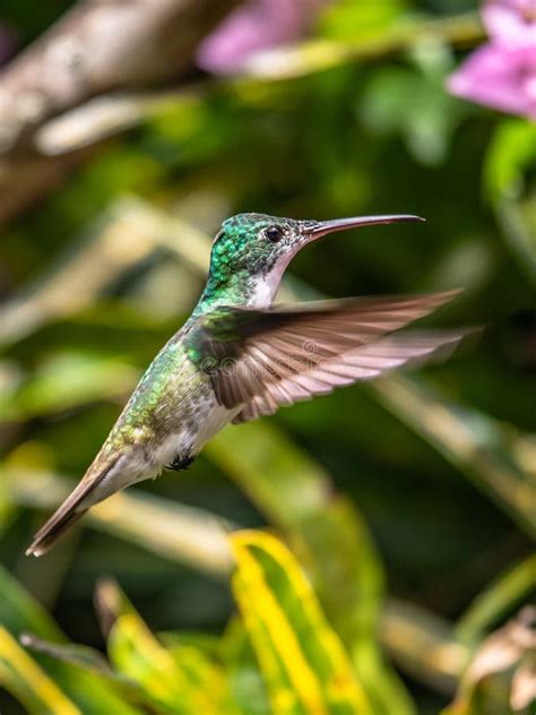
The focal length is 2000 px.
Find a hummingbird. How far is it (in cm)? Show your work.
Position in the image: (250, 355)
Edge pixels: (26, 552), (420, 220)
Apparent size = √((420 − 26)² + (552 − 220)²) = 515 px
True size ≈ 9.8 cm
Depth = focal length × true size / apparent size = 2000 × 9.8 / 515 = 38.1 cm
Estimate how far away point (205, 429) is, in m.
0.38
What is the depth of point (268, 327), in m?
0.36
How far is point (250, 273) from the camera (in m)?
0.38
